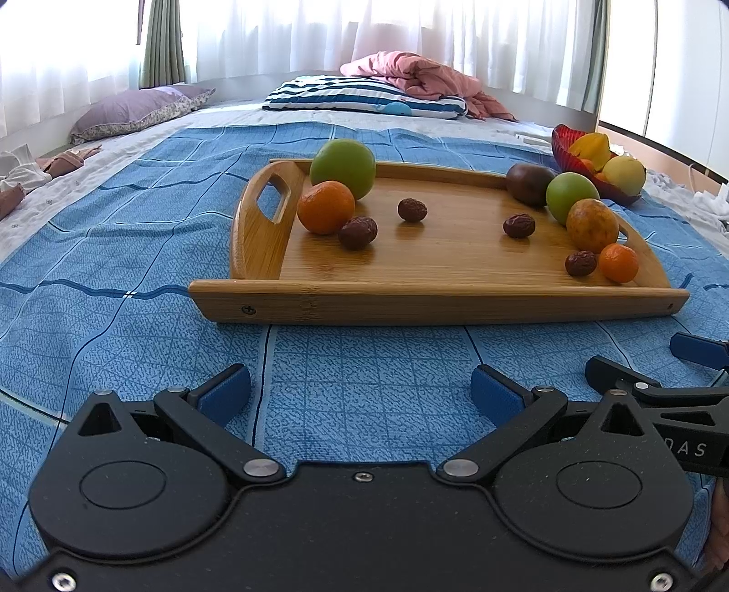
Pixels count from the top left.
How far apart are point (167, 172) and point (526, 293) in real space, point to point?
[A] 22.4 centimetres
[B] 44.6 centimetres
[B] 44.6 centimetres
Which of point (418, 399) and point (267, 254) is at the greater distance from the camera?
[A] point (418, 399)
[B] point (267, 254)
[B] point (267, 254)
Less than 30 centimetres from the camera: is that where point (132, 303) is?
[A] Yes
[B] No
[A] Yes
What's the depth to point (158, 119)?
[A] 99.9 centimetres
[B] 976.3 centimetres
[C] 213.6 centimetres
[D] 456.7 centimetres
[A] 99.9 centimetres
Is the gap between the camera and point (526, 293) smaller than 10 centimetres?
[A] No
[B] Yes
[A] No
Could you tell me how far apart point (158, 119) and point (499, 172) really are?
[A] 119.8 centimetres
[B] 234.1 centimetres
[A] 119.8 centimetres
